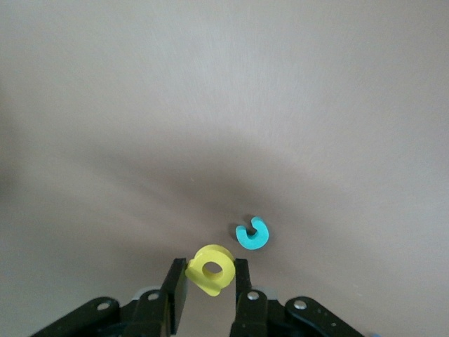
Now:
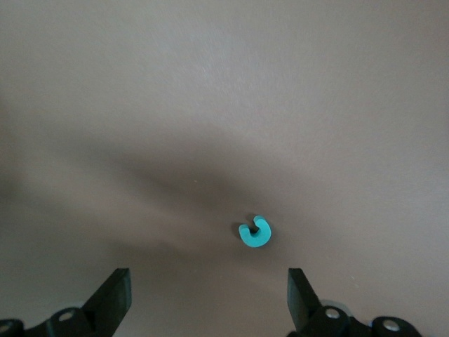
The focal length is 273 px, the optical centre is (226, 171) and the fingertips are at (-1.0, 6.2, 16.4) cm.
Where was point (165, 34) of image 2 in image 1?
[165, 29]
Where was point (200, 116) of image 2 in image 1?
[198, 113]
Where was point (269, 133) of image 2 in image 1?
[269, 131]
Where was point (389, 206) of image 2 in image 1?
[396, 211]
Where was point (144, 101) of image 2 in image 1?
[142, 97]
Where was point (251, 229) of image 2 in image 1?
[248, 231]
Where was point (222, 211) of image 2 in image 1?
[218, 211]
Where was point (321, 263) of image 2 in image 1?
[322, 269]
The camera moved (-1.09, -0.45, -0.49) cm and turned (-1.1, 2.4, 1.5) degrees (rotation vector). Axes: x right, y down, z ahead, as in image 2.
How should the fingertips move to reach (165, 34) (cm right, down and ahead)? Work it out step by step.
Same point in image 1: (165, 29)
Lens distortion: small
Without the rotation = (165, 29) rotated by (1.1, -2.4, -1.5) degrees = (148, 23)
Disparity in x = 148 - 165 = -17 px
Pixels from centre = 148 - 226 = -78 px
Depth = (focal length * move right - pixels from centre * move ahead) / disparity = (273 * (-1.09) - (-78) * (-0.49)) / (-17) = (-297.57 - 38.22) / (-17) = -335.79 / (-17) = 19.8 cm
Right of the camera = (x - centre x) * depth / focal length = (165 - 226) * 19.8 / 273 = -4.4 cm
Down from the camera = (y - centre y) * depth / focal length = (34 - 171) * 19.8 / 273 = -9.9 cm
Offset = (right, down, depth) - fingertips = (-4.4, -9.9, 19.8) - (-1.0, 6.2, 16.4) = (-3.4, -16.1, 3.4) cm
Is that point where the fingertips would close? no
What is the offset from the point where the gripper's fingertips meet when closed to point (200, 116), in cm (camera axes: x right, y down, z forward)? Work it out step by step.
Same point in image 1: (198, 113)
Lens distortion: small
Without the rotation = (198, 113) rotated by (1.1, -2.4, -1.5) degrees = (185, 108)
Disparity in x = 185 - 200 = -15 px
Pixels from centre = 185 - 226 = -41 px
Depth = (focal length * move right - pixels from centre * move ahead) / disparity = (273 * (-1.09) - (-41) * (-0.49)) / (-15) = (-297.57 - 20.09) / (-15) = -317.66 / (-15) = 21.2 cm
Right of the camera = (x - centre x) * depth / focal length = (200 - 226) * 21.2 / 273 = -2.0 cm
Down from the camera = (y - centre y) * depth / focal length = (116 - 171) * 21.2 / 273 = -4.3 cm
Offset = (right, down, depth) - fingertips = (-2.0, -4.3, 21.2) - (-1.0, 6.2, 16.4) = (-1.0, -10.5, 4.8) cm
Is that point where the fingertips would close? no
